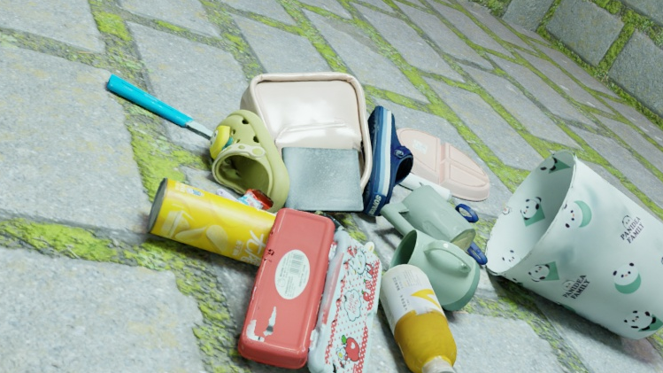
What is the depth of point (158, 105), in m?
1.240
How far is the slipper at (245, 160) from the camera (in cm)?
114.5
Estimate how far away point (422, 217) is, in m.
1.198
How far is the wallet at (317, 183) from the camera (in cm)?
118.6
